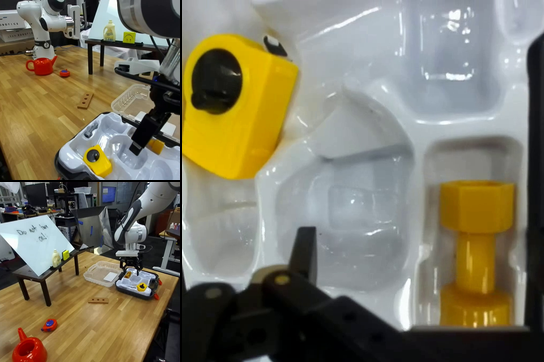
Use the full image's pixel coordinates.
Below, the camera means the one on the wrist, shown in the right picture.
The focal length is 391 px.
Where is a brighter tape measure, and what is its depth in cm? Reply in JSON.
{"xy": [258, 112], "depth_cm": 16.4}
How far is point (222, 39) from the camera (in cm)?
16.8
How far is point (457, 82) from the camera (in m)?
0.170
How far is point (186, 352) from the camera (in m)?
0.086
